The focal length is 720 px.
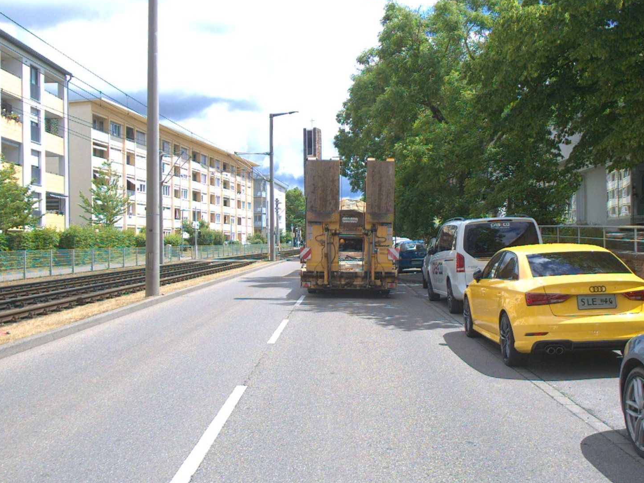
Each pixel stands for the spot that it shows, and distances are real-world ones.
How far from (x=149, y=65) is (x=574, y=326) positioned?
14045 mm

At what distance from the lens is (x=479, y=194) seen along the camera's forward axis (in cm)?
2605

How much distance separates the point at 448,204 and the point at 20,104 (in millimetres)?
32430

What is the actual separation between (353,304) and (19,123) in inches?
1485

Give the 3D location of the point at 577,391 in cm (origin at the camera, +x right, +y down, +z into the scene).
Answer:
(260, 145, 719)

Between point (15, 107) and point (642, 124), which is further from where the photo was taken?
point (15, 107)

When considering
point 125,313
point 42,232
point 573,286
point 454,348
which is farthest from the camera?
point 42,232

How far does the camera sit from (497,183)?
23.0m

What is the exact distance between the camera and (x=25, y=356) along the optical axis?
30.7 ft

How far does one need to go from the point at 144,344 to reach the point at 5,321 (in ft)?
17.4

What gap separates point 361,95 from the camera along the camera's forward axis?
26.8m

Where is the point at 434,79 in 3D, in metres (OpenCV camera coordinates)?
(3.77, -5.18, 23.85)

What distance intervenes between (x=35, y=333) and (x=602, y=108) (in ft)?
48.0

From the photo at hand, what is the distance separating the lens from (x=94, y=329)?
475 inches

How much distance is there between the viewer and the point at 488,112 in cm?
2051

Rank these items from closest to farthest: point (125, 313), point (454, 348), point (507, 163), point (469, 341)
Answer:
point (454, 348) → point (469, 341) → point (125, 313) → point (507, 163)

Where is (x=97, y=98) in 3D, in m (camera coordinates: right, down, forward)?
(-21.72, -13.19, 70.51)

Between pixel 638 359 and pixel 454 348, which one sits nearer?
pixel 638 359

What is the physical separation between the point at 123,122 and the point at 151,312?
221 ft

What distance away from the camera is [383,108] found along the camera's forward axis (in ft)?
77.7

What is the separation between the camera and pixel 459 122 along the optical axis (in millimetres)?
24065

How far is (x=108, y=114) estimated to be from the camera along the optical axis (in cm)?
7452
